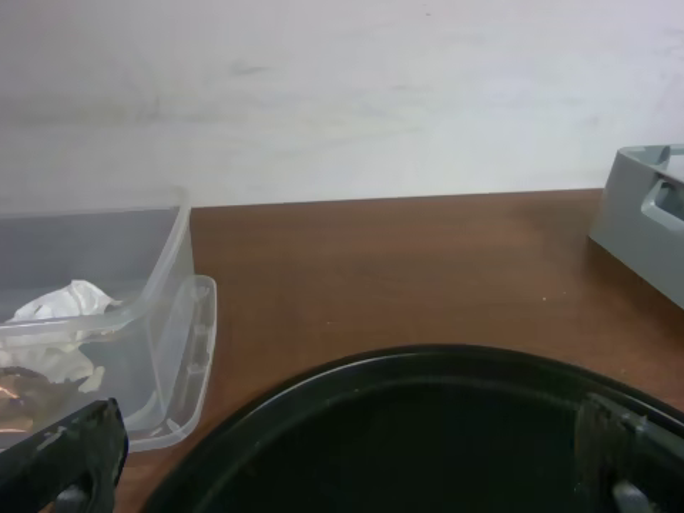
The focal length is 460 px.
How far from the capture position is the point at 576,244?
51.8 cm

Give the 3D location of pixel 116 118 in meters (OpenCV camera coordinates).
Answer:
(-0.265, -0.162, 0.549)

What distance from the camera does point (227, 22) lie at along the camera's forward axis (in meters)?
0.513

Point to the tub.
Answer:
(111, 287)

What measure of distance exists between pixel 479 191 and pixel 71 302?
50.9cm

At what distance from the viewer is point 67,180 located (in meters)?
0.576

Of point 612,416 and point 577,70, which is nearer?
point 612,416

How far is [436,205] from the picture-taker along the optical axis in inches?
24.13

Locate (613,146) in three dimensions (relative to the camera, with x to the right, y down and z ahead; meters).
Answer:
(0.379, -0.154, 0.631)

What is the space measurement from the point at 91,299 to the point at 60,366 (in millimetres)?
116

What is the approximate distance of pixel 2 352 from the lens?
0.795 feet

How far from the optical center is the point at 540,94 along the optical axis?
58.7 centimetres

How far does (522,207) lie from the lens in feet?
1.985

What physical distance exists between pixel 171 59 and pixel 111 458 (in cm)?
52.7

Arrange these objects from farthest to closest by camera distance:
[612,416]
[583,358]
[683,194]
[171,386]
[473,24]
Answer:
1. [473,24]
2. [683,194]
3. [583,358]
4. [171,386]
5. [612,416]

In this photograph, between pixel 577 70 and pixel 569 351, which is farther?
pixel 577 70

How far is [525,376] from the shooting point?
32.4 centimetres

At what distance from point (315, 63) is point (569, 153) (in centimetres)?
36.6
